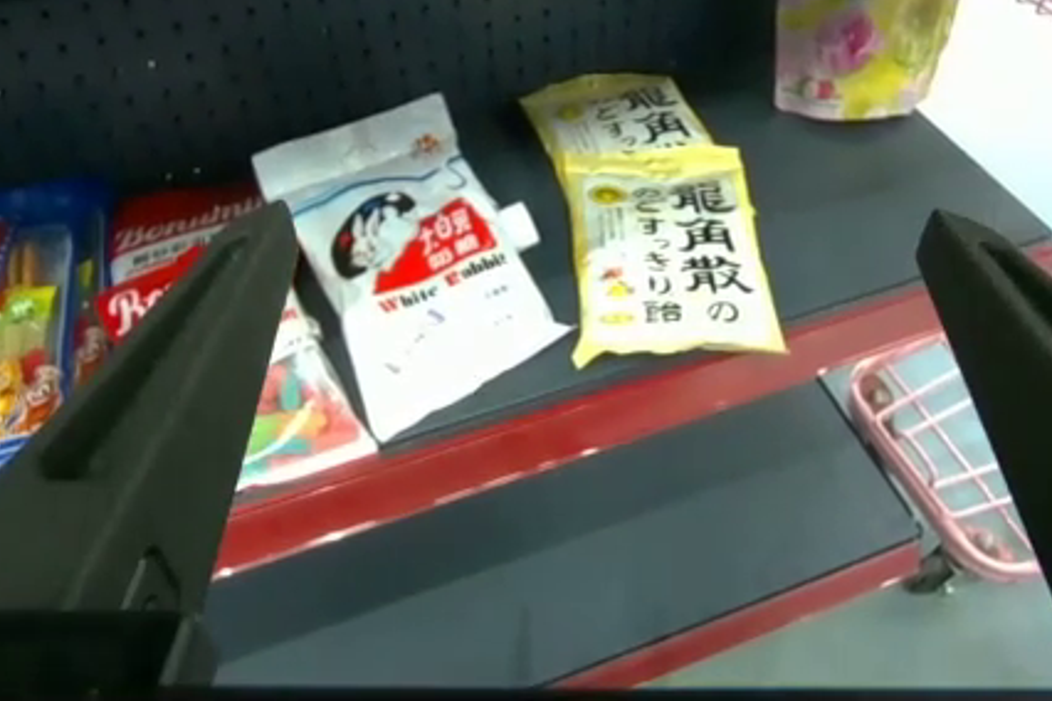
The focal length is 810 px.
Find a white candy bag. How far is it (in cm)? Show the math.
Location: (408, 245)
Endpoints: (328, 293), (494, 205)
Size in pixels = sqrt((494 - 328)^2 + (293 - 205)^2) = 188 px
Physical size: about 12.3 cm
Distance = focal length * physical size / size in pixels = 810 * 12.3 / 188 = 53.0 cm
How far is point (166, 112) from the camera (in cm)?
58.4
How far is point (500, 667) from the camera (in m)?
0.77
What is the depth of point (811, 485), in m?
0.90
